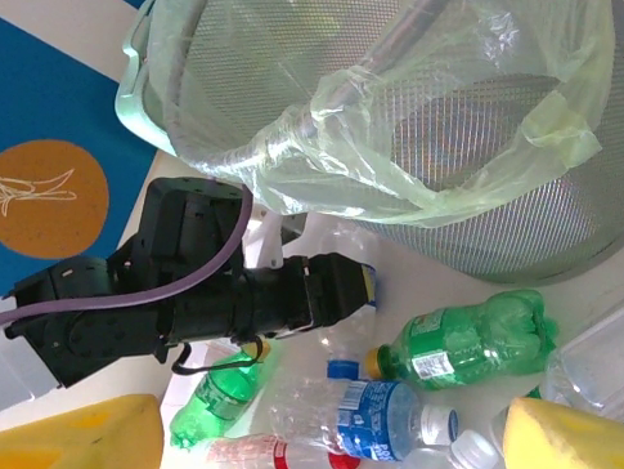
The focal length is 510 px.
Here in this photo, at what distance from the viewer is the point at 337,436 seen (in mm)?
420

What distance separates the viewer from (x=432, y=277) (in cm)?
48.0

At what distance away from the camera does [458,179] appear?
0.806 ft

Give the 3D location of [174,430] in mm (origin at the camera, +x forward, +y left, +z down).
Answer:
(605, 165, 235)

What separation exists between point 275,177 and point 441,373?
229mm

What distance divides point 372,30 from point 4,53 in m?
0.485

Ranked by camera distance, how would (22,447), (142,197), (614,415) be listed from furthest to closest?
(142,197), (614,415), (22,447)

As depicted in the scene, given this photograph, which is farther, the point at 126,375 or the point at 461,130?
the point at 126,375

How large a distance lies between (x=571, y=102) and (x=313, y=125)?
0.434ft

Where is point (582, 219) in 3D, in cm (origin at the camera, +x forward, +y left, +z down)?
(32.6, -17.8, -1.0)

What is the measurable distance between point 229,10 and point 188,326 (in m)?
0.235

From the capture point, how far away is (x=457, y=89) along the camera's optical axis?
21.3 cm

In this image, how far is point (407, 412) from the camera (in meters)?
0.399

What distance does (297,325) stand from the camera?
42.4 centimetres

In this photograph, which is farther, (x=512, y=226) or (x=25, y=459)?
(x=512, y=226)

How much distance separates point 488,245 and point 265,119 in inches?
7.25

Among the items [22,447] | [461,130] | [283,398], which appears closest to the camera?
[22,447]

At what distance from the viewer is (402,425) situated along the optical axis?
393mm

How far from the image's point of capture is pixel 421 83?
0.627ft

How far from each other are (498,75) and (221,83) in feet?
0.727

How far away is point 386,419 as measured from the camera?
1.285 ft

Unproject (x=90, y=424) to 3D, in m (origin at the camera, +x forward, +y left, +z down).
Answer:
(0.079, 0.035, 0.030)

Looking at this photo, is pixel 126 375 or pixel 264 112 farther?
pixel 126 375
